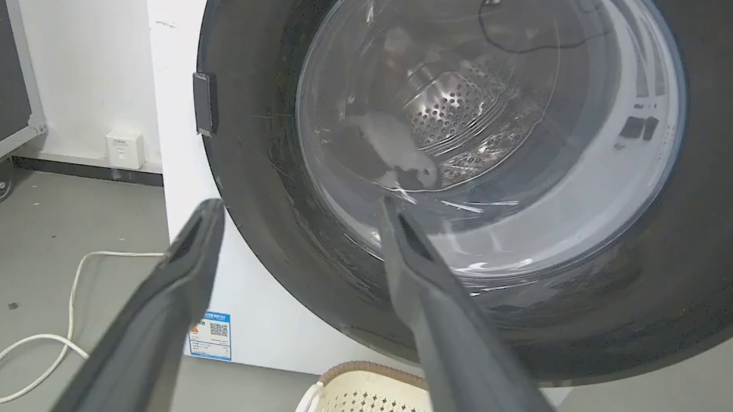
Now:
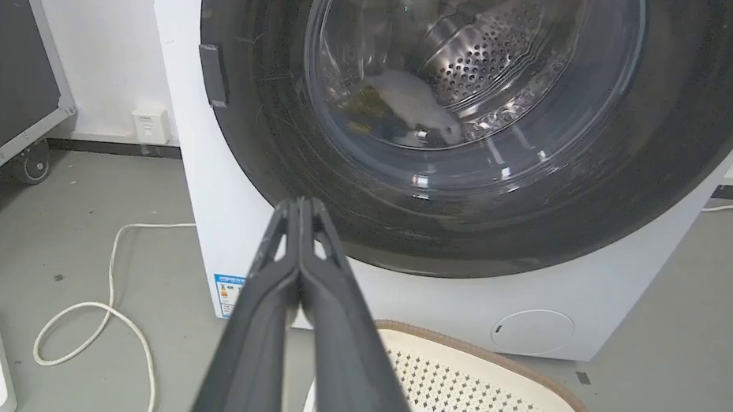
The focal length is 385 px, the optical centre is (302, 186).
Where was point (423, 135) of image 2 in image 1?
[400, 175]
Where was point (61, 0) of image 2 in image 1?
[43, 18]
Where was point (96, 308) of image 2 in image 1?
[53, 341]
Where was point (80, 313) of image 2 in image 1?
[35, 346]
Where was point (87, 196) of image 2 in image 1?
[50, 220]
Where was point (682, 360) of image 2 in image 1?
[644, 405]
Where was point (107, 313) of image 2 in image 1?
[65, 347]
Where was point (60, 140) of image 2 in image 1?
[26, 159]
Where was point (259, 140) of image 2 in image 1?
[246, 173]
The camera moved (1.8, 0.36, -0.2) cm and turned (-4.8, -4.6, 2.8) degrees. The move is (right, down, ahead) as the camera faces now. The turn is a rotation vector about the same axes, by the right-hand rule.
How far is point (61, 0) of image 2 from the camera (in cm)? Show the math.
Match in image 1: (43, 18)
Lens distortion: small
Corrected for the turn = (43, 18) rotated by (4.8, 4.6, -2.8) degrees = (68, 0)
Disparity in x = 68 − 61 = 7 px, too small to triangulate
Estimated depth ≈ 94.8 cm
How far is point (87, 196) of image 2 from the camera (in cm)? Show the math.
Match in image 1: (50, 220)
Lens distortion: small
Corrected for the turn = (50, 220) rotated by (4.8, 4.6, -2.8) degrees = (94, 198)
Disparity in x = 94 − 87 = 7 px, too small to triangulate
Estimated depth ≈ 103.0 cm
